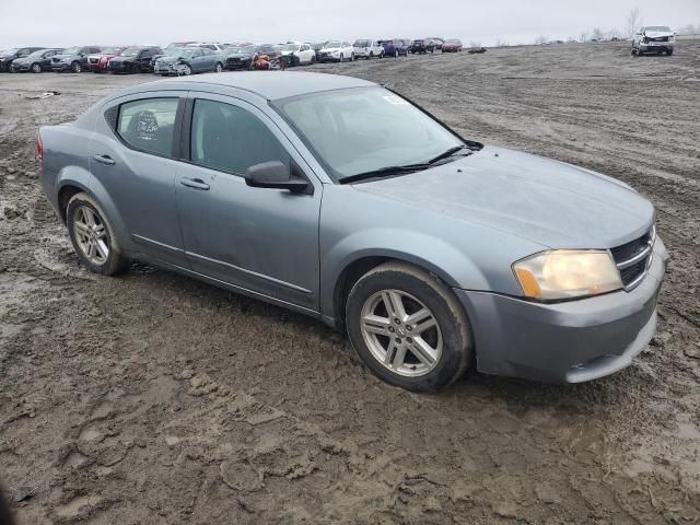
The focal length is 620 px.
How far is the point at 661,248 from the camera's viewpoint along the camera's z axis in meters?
3.69

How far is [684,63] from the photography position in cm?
2803

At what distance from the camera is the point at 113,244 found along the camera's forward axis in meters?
4.88

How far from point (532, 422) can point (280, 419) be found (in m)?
1.28

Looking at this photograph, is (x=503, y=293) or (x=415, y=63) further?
(x=415, y=63)

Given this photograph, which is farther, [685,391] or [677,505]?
[685,391]

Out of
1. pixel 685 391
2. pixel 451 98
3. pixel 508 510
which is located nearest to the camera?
pixel 508 510

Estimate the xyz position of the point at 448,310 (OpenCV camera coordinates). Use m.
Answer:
(0.49, 0.24, 3.09)

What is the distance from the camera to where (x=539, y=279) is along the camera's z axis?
2885mm

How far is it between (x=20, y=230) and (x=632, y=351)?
19.8 ft

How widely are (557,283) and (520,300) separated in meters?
0.19

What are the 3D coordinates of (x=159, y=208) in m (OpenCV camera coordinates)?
(-1.33, -0.38, 4.33)

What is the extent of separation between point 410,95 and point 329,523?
17.1 m

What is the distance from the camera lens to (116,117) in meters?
4.79

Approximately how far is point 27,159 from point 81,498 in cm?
904

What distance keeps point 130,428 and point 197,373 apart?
0.58 m

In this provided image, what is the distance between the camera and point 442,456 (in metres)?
2.89

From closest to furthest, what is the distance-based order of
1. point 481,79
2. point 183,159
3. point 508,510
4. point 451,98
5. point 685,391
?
point 508,510, point 685,391, point 183,159, point 451,98, point 481,79

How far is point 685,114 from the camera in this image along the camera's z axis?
42.9ft

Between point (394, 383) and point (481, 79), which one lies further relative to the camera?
point (481, 79)

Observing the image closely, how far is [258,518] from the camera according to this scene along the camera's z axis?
2.54m

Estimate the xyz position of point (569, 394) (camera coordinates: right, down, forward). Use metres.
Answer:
(1.19, 0.71, 3.36)

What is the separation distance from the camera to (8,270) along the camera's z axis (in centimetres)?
539
